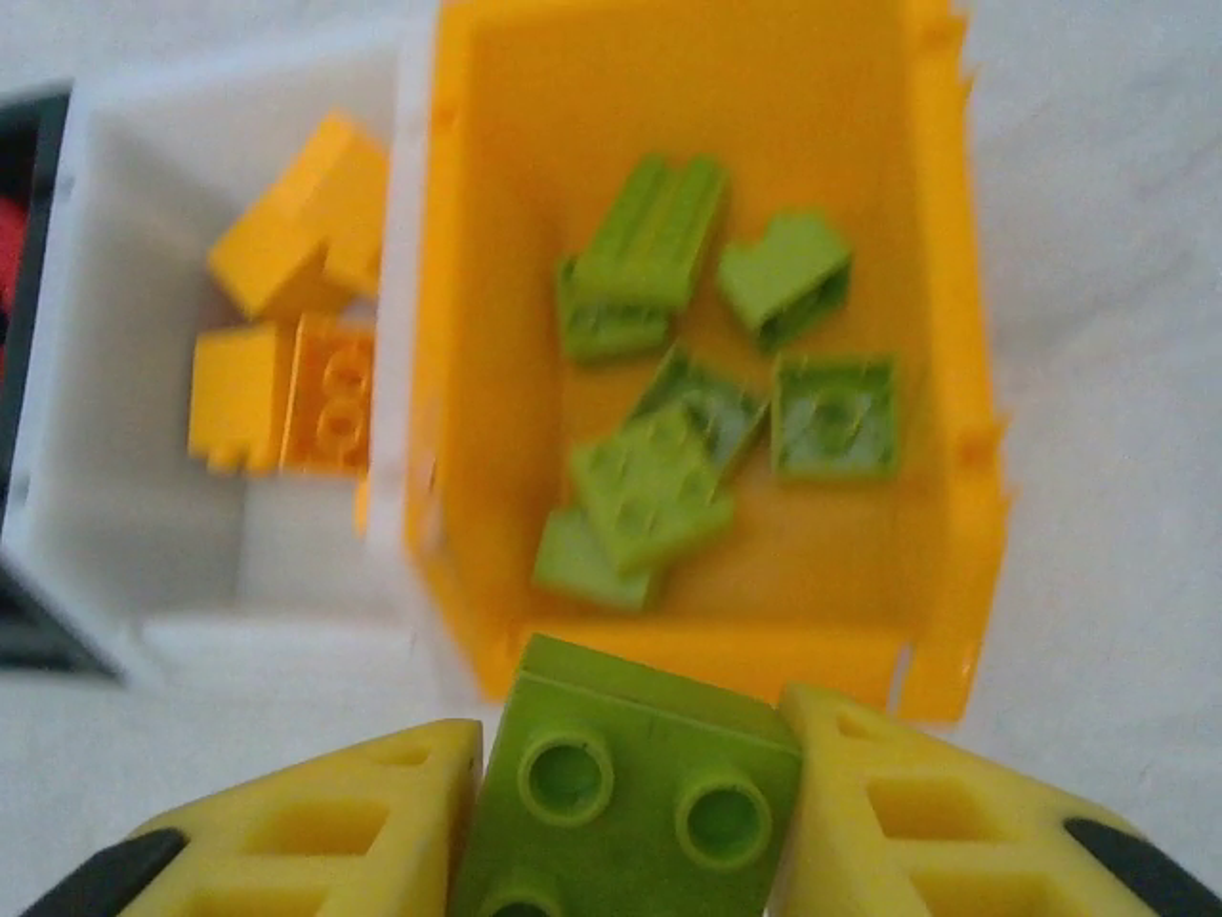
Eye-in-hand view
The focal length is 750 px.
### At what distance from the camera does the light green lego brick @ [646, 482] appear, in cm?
18.4 centimeters.

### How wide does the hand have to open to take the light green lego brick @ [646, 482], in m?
0.033 meters.

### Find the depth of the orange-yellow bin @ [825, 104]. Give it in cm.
20.8 centimeters.

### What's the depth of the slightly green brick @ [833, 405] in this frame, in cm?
20.0 centimeters.

